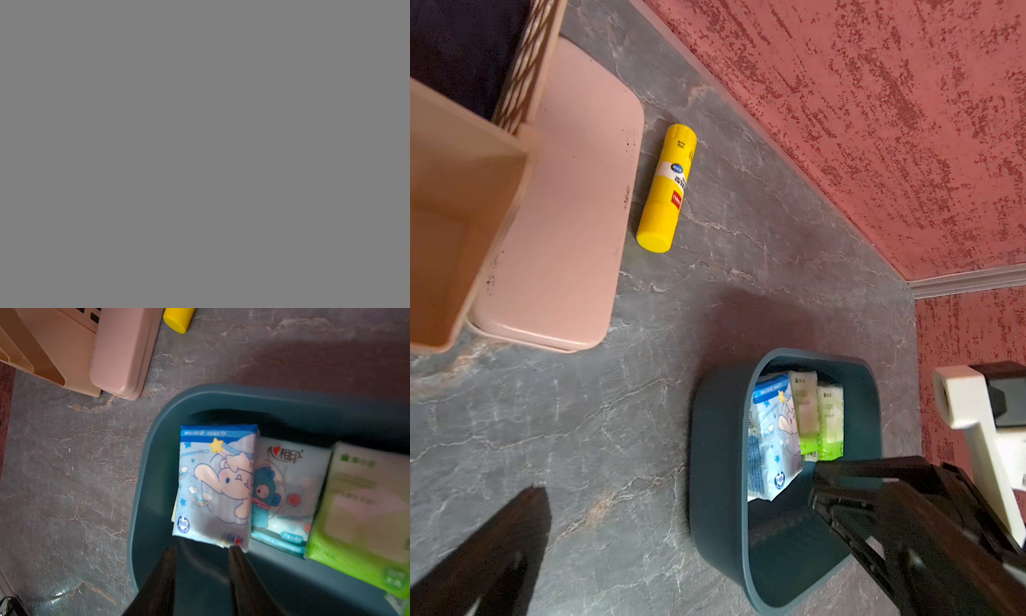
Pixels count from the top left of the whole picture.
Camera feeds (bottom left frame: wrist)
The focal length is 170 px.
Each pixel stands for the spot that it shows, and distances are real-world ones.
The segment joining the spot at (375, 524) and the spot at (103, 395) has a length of thirty centimetres.
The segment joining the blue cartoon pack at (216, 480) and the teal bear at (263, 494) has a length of four centimetres.
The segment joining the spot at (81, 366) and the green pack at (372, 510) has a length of thirty centimetres.
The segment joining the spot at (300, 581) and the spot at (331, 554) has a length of five centimetres.
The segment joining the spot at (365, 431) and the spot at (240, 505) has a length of seven centimetres.
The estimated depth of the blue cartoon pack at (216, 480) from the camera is eleven centimetres.
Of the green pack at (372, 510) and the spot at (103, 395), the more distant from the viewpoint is the spot at (103, 395).
